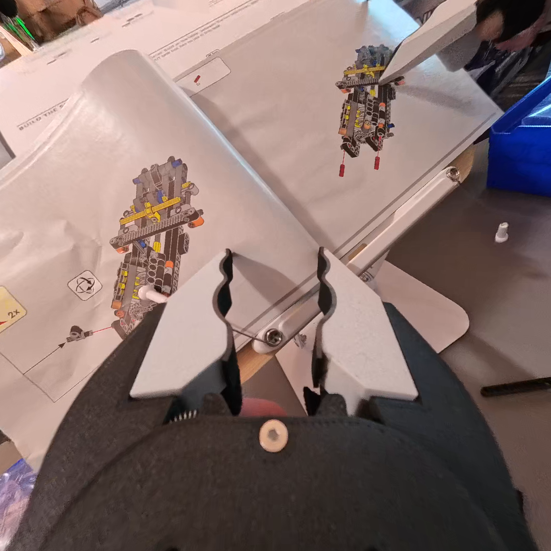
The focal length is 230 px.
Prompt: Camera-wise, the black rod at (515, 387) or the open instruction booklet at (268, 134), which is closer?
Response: The open instruction booklet.

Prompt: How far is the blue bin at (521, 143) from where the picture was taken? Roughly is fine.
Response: Approx. 311 mm.

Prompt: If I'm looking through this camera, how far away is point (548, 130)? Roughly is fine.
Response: Approx. 283 mm.

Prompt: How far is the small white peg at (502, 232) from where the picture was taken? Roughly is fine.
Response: Approx. 208 mm.

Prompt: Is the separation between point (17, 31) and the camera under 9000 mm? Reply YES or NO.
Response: YES.

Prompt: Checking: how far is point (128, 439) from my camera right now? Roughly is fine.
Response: Approx. 52 mm.

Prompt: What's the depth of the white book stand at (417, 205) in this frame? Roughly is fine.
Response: Approx. 175 mm.

